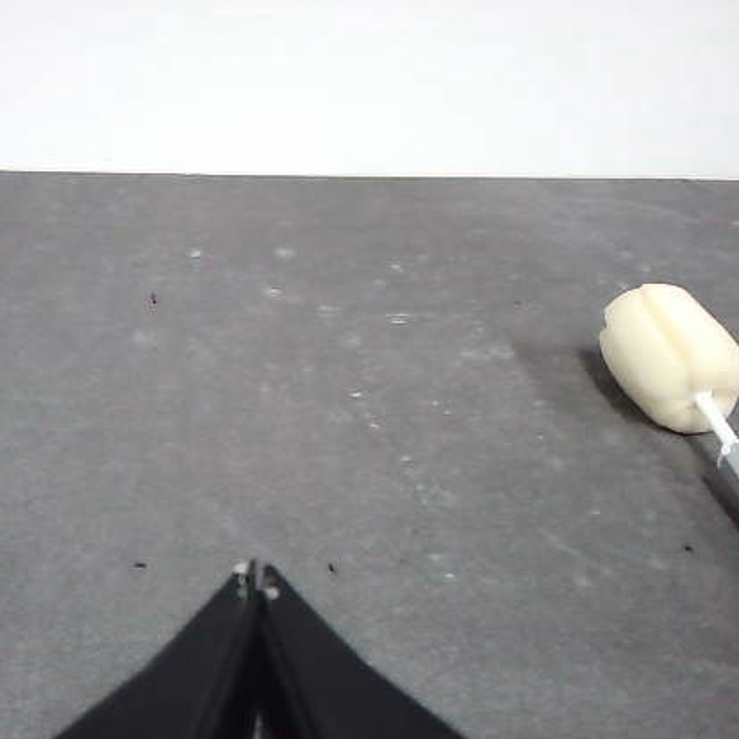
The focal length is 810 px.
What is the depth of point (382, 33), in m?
0.647
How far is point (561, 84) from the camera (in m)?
0.680
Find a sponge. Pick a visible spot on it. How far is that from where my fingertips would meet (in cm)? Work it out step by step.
Where the fingertips would meet: at (255, 593), depth ≈ 13.3 cm
Sponge: at (664, 347), depth ≈ 38.1 cm
Ahead = object depth - fingertip depth = 38.1 - 13.3 = 24.8 cm
Right of the fingertips ≈ 19.1 cm
Down from the fingertips ≈ -6.5 cm
Distance = √(ahead² + right² + down²) = √(24.8² + 19.1² + (-6.5)²) = 32.0 cm
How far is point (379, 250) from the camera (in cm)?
57.8
